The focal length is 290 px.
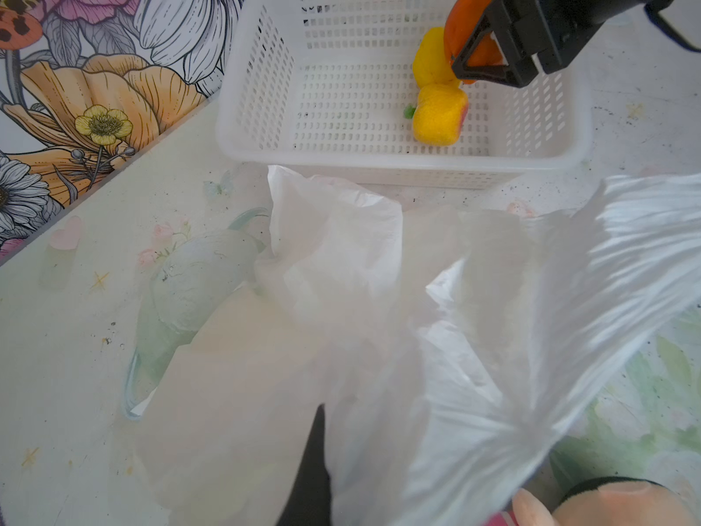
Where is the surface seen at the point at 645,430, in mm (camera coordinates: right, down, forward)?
(274, 145, 296)

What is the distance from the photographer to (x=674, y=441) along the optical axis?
0.960 ft

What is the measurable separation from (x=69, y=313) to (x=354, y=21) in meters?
0.526

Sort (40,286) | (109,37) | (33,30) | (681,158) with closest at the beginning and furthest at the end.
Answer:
(33,30) → (109,37) → (681,158) → (40,286)

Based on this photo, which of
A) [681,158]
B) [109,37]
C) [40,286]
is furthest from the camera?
[40,286]

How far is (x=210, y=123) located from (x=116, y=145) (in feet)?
0.485

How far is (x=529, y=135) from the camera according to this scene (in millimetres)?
326

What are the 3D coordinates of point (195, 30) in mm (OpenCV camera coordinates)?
(-215, -300, 387)

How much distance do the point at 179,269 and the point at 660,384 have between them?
0.535 meters

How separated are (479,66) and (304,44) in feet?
0.862

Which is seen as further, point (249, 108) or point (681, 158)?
point (681, 158)

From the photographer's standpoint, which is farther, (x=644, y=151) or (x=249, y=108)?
(x=644, y=151)

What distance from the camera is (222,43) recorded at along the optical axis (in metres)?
0.422

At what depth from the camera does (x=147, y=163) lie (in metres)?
0.420

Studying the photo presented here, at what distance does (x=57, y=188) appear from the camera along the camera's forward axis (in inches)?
16.16

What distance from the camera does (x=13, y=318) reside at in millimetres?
378

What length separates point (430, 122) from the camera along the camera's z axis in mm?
340

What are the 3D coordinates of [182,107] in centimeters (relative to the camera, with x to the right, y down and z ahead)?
(-26.8, -23.2, 44.8)

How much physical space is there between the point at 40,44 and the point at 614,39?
0.704 meters

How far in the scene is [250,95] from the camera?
1.093ft

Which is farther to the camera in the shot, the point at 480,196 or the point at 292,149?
the point at 292,149

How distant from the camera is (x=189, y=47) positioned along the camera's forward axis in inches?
15.65

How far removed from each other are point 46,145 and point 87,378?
0.291 meters
